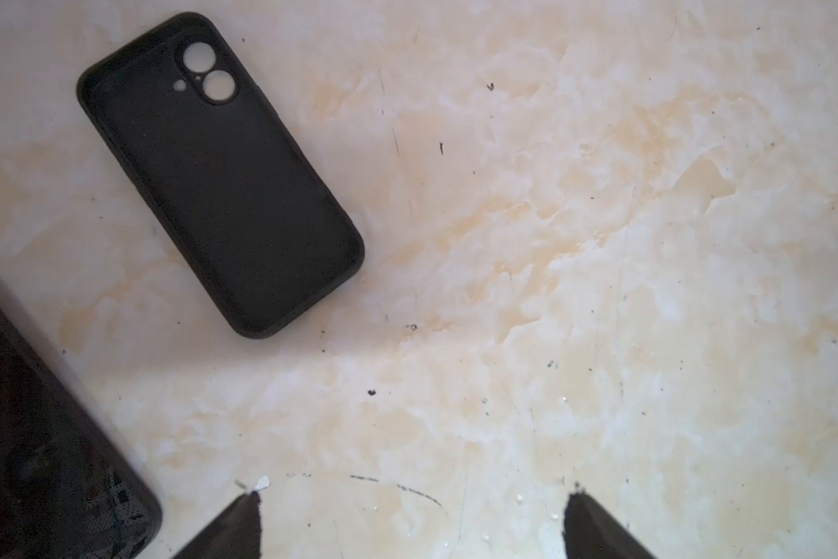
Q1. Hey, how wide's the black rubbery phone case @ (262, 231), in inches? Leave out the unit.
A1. 3.0

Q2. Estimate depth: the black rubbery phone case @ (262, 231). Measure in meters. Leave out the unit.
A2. 0.189

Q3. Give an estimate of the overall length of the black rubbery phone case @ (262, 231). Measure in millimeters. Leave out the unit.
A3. 153

